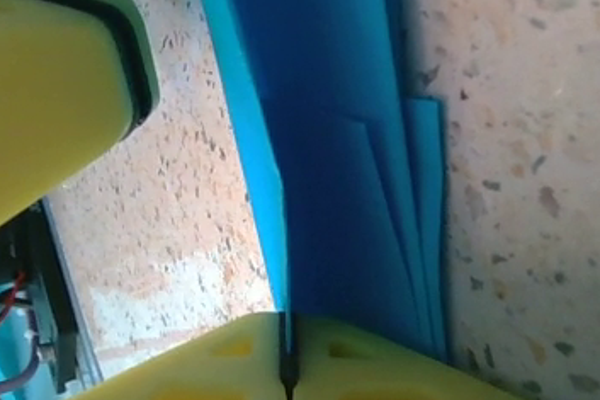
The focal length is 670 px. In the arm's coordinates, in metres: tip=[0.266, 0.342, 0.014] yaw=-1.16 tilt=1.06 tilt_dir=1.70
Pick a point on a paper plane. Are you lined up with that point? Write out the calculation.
Paper plane: pixel (306, 28)
Spot straight below the gripper: (352, 329)
Error right in the picture ≈ -0.002 m
Error up in the picture ≈ 0.045 m
Picture right, in the arm's axes = (cos(yaw), sin(yaw)) = (cos(-1.16), sin(-1.16)) = (0.399, -0.917)
Picture up, in the arm's axes = (-sin(yaw), cos(yaw)) = (0.917, 0.399)
Move = error right · picture right + error up · picture up = -0.002 · (0.399, -0.917) + 0.045 · (0.917, 0.399) = (0.040, 0.020) m
Target = tip + move = (0.266, 0.342) + (0.040, 0.020) = (0.306, 0.362) m
Length of the move = √(0.040² + 0.020²) = 0.045 m
Lined up (within 0.02 m)? 0.045 ≥ 0.02, so no
